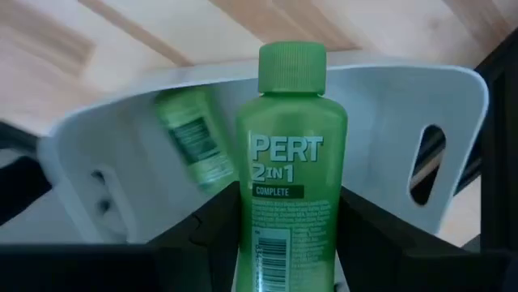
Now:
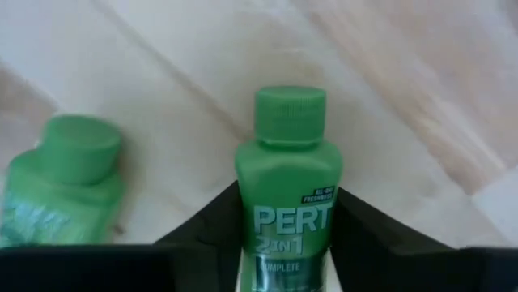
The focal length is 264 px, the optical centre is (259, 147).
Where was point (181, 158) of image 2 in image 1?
out of view
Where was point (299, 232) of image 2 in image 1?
moved
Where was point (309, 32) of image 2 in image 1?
out of view
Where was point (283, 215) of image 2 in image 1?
moved
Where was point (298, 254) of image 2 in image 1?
moved
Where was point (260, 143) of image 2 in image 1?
moved
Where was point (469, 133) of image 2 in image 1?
out of view
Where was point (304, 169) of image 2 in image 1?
moved
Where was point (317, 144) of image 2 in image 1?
moved
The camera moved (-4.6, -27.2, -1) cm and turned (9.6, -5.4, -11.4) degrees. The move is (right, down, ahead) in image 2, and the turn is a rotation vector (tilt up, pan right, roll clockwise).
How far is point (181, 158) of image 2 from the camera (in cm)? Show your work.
Match in image 1: out of view, so can't triangulate
Estimated depth ≈ 10.5 cm
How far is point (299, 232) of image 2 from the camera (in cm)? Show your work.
Match in image 1: it moved, so can't triangulate
Estimated depth ≈ 8.3 cm
